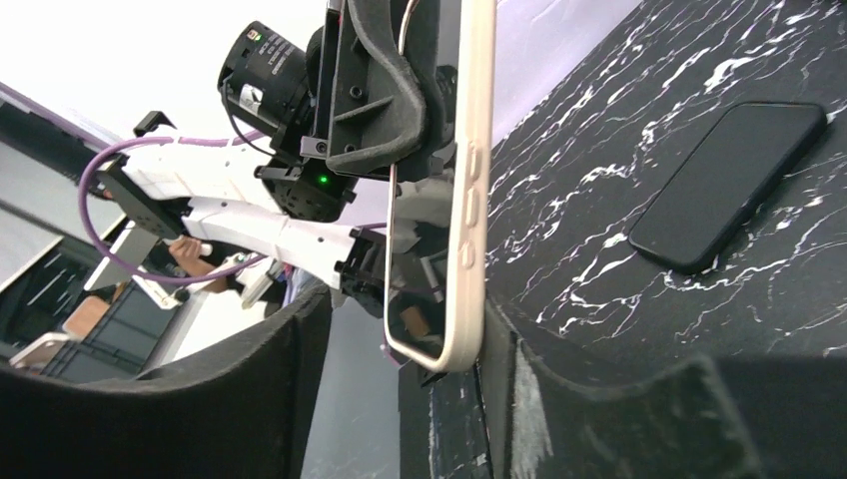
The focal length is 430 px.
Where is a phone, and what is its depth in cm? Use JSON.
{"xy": [763, 135], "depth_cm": 32.5}
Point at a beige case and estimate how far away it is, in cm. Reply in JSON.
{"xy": [474, 89], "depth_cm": 12.9}
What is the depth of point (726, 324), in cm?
28.4
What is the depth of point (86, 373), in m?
2.027
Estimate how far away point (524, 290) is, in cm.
46.4
